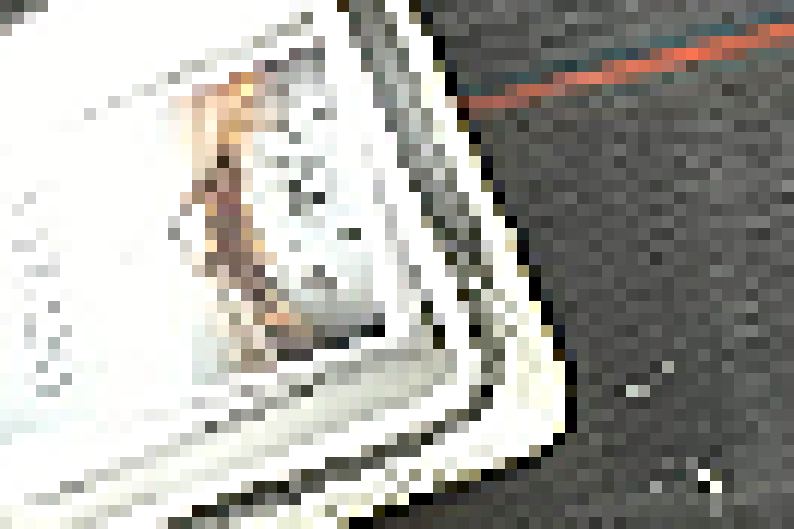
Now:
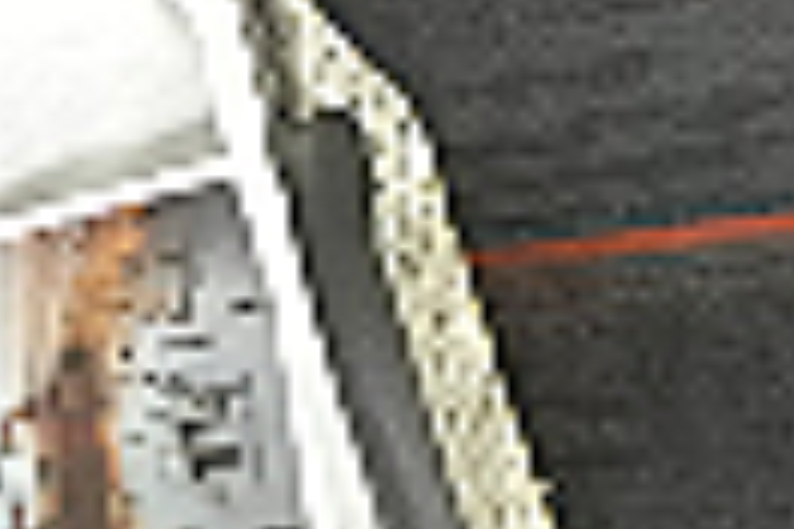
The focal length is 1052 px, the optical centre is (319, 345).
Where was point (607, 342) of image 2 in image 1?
[551, 146]
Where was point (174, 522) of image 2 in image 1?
[286, 241]
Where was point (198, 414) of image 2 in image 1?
[298, 176]
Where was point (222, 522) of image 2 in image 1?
[315, 235]
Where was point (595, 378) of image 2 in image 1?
[544, 169]
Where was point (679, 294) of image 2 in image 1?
[591, 113]
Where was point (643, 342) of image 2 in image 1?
[573, 143]
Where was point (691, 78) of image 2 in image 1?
out of view
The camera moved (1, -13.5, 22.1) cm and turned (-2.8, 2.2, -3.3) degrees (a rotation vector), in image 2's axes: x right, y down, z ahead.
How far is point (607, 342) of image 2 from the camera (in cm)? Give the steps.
Same point in image 1: (551, 146)
Lens distortion: small
Corrected for the turn = (551, 146) rotated by (2.8, -2.2, 3.3) degrees = (524, 107)
Parallax in y = 107 − 342 = -235 px
Pixels from centre = 107 − 345 = -238 px
Depth = (focal length × move down − pixels from centre × move ahead) / parallax = (1052 × (-13.5) − (-238) × 22.1) / (-235) = (-14202 − (-5259.8)) / (-235) = -8942.2 / (-235) = 38.1 cm
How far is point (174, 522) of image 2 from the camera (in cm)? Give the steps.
Same point in image 1: (286, 241)
Lens distortion: small
Corrected for the turn = (286, 241) rotated by (2.8, -2.2, 3.3) degrees = (253, 186)
Parallax in y = 186 − 522 = -336 px
Pixels from centre = 186 − 345 = -159 px
Depth = (focal length × move down − pixels from centre × move ahead) / parallax = (1052 × (-13.5) − (-159) × 22.1) / (-336) = (-14202 − (-3513.9)) / (-336) = -10688.1 / (-336) = 31.8 cm
